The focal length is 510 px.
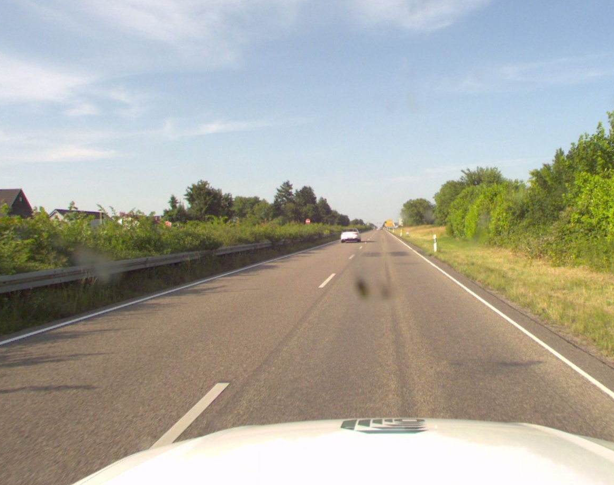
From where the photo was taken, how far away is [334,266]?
2023 cm

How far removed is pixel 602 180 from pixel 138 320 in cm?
1875

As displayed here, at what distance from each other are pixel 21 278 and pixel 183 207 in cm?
6573

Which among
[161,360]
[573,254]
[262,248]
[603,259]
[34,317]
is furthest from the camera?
[262,248]

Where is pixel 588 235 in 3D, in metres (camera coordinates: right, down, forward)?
(11.25, -0.24, 19.06)

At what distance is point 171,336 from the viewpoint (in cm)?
767

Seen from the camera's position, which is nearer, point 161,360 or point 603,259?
point 161,360

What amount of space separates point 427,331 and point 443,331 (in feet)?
0.75

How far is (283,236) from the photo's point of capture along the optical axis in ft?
114

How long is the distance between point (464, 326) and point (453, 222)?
3932 centimetres

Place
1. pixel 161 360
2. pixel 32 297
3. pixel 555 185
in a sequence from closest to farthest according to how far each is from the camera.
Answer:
pixel 161 360 → pixel 32 297 → pixel 555 185

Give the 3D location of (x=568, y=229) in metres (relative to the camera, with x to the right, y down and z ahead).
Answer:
(11.07, -0.53, 20.34)

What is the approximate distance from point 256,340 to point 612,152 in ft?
64.1

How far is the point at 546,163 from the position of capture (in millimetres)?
28712

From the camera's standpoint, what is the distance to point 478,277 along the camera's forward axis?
14.8 meters

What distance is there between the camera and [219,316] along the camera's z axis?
915 centimetres

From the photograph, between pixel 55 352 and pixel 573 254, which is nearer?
pixel 55 352

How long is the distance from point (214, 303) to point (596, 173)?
17.8 metres

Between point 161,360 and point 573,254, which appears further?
point 573,254

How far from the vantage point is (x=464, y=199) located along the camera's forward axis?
42.3 m

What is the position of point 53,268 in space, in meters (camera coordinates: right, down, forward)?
(-4.81, 0.49, 10.79)

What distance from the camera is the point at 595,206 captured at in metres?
19.1

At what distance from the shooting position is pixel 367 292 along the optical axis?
12016 millimetres
